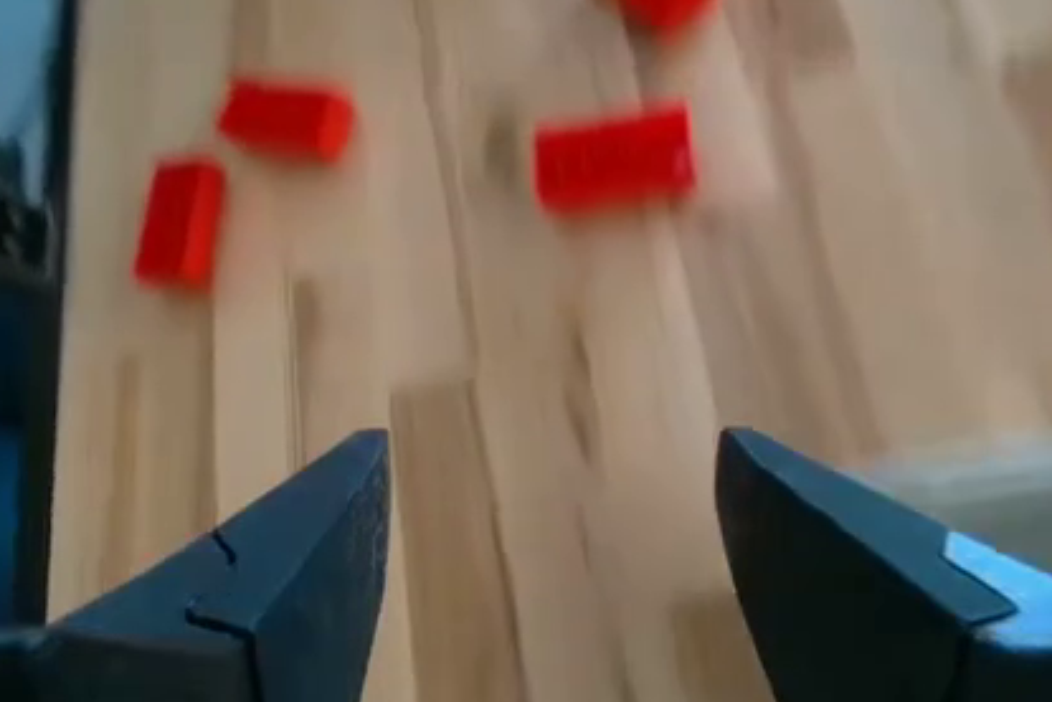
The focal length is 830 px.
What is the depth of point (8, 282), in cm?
40.7
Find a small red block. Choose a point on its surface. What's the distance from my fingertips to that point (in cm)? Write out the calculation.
Where the fingertips would meet: at (564, 462), depth ≈ 10.9 cm
Small red block: at (285, 117), depth ≈ 39.3 cm
Ahead = object depth − fingertip depth = 39.3 − 10.9 = 28.4 cm
Right of the fingertips ≈ -10.6 cm
Down from the fingertips ≈ -11.6 cm
Straight-line distance = √(ahead² + right² + down²) = √(28.4² + (-10.6)² + (-11.6)²) = 32.5 cm
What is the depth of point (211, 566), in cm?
6.8
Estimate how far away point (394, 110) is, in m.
0.402
